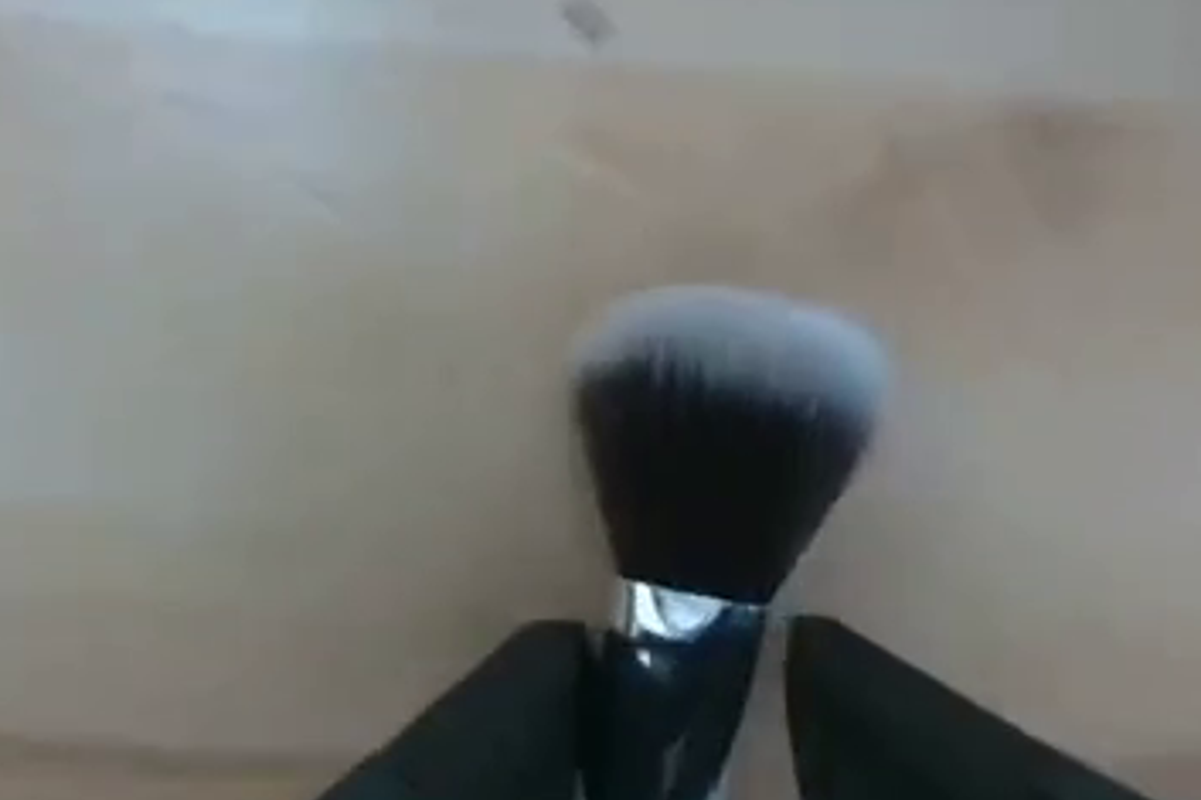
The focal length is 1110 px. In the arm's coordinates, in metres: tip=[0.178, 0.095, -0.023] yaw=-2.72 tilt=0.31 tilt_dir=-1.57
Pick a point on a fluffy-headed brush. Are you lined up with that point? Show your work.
Fluffy-headed brush: at (722, 457)
Going straight down, the gripper lands at: (679, 646)
Gap right in the image ~ 0.000 m
Gap up in the image ~ 0.020 m
Image right, in the arm's axes = (cos(yaw), sin(yaw)) = (cos(-2.72), sin(-2.72)) = (-0.912, -0.409)
Image up, in the arm's axes = (-sin(yaw), cos(yaw)) = (0.409, -0.912)
Move = gap right * image right + gap up * image up = 0.000 * (-0.912, -0.409) + 0.020 * (0.409, -0.912) = (0.008, -0.018) m
New position = tip + move = (0.178, 0.095) + (0.008, -0.018) = (0.186, 0.077) m
Length of the move = sqrt(0.008**2 + (-0.018)**2) = 0.01970 m
Lined up (within 0.02 m)? 0.01970 < 0.02, so yes
